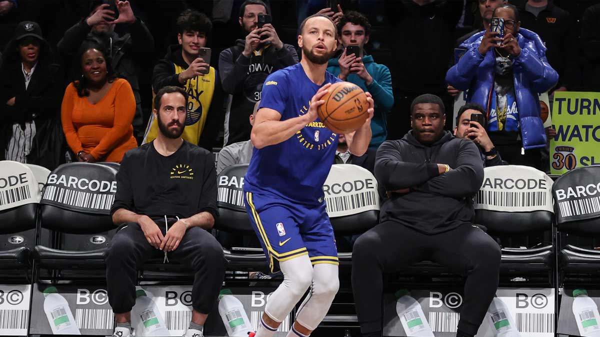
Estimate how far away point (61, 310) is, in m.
12.641
